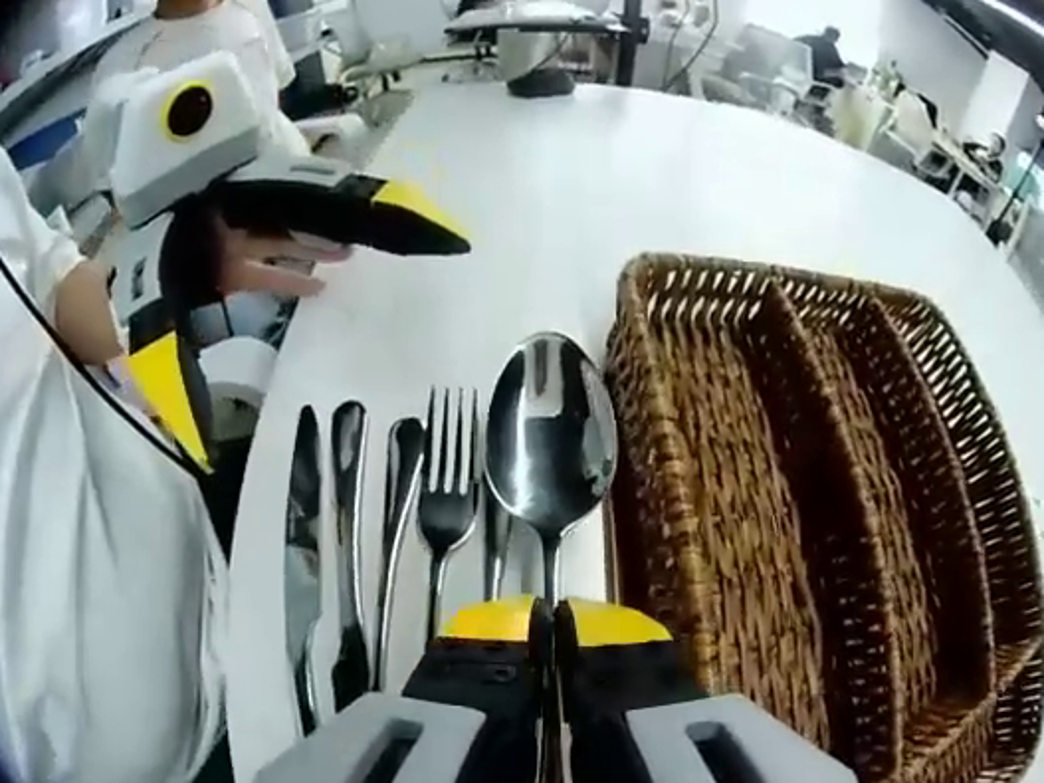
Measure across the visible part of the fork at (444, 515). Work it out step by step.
True span ≈ 2.3 cm
Edge pixels: (419, 513), (475, 518)
Span in pixels = √((475 - 419)² + (518 - 513)²) = 56 px
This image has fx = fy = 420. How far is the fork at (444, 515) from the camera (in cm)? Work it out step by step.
Distance from the camera = focal length × true span / span in pixels = 420 × 2.3 / 56 = 17.2 cm
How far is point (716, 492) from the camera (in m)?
0.164
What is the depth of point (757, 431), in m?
0.177
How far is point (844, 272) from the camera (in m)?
0.260
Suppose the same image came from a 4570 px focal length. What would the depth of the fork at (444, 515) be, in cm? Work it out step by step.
Distance from the camera = focal length × true span / span in pixels = 4570 × 2.3 / 56 = 187.7 cm
